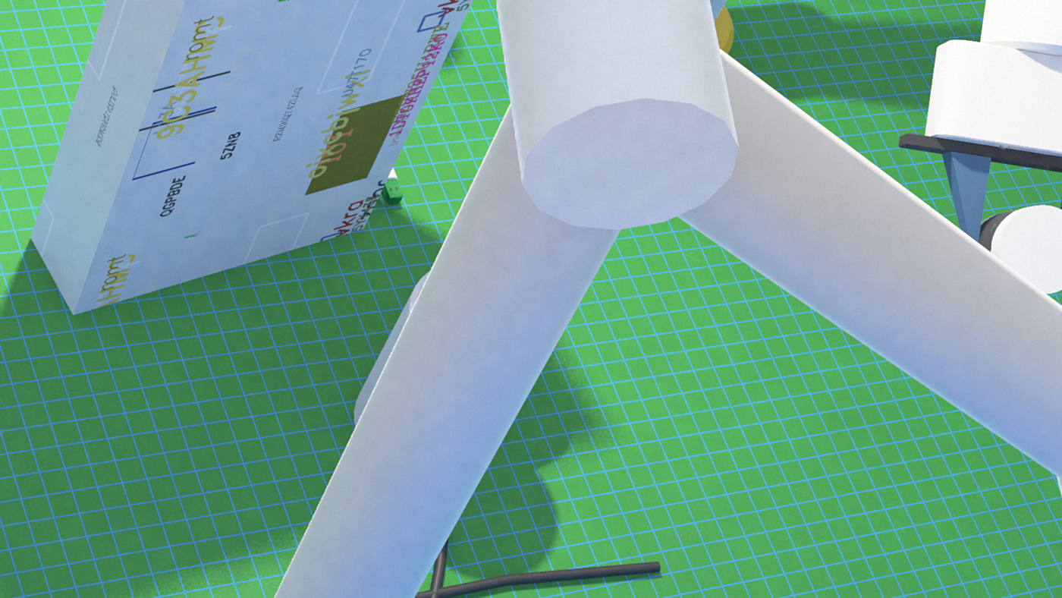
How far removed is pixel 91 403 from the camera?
1.389 m

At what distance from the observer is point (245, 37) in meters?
1.274

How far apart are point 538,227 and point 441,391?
9.8 centimetres

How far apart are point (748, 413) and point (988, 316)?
2.055 feet

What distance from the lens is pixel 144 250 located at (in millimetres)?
1396

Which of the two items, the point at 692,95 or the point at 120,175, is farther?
the point at 120,175

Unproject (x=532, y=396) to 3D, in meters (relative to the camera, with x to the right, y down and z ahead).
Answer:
(0.001, 0.052, 1.482)

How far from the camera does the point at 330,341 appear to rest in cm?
145.9

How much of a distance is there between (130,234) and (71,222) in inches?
1.30

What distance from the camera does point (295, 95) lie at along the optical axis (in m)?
1.344

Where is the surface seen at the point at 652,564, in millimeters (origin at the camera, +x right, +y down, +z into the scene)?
(63, 138, 1439)

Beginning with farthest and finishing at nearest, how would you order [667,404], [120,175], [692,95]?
[667,404] → [120,175] → [692,95]

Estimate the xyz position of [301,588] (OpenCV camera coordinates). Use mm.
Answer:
(-87, 110, 1048)

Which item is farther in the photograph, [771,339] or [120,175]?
[771,339]

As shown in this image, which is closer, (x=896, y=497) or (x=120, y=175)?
(x=120, y=175)

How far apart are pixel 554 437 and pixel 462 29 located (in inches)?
10.91

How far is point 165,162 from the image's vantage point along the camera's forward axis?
1.333 meters

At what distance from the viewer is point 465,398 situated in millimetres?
921

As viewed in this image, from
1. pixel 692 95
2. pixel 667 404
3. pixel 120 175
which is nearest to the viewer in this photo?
pixel 692 95

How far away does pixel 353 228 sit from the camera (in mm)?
1500

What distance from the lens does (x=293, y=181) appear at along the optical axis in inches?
55.84

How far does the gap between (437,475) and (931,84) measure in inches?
32.85

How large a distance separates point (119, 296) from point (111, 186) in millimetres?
104
